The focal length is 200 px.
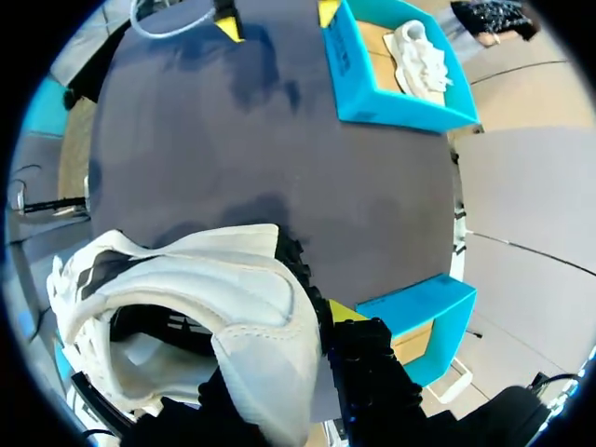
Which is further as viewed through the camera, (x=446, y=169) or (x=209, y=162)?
(x=446, y=169)

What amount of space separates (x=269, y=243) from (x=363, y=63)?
0.29 metres

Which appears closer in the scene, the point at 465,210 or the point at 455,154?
the point at 455,154

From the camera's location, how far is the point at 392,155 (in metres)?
0.38

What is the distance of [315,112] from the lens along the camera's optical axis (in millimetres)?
336

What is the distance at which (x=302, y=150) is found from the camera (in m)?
0.34

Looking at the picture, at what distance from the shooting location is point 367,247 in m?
0.41

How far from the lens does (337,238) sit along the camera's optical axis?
389mm

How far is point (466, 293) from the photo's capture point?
0.35 meters

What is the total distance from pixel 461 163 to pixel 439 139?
123.3 centimetres

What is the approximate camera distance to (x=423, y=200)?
0.42 meters

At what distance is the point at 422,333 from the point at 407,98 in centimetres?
65.8

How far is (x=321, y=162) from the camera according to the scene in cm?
35.6

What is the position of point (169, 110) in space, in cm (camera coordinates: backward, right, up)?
(-26.9, -29.5, 24.6)

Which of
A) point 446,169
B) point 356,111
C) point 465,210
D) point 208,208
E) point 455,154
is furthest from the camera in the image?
point 465,210

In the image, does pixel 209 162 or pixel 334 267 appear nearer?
pixel 209 162

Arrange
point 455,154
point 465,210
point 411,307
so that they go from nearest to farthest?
point 411,307 < point 455,154 < point 465,210

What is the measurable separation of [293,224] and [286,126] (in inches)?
7.44

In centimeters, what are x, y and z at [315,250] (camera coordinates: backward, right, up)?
(-38.4, 0.8, -4.1)

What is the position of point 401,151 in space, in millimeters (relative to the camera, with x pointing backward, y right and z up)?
(-386, 205, 176)

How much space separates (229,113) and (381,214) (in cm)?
37.2

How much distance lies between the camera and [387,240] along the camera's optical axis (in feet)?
1.36

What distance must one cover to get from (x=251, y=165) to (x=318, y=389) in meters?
0.66
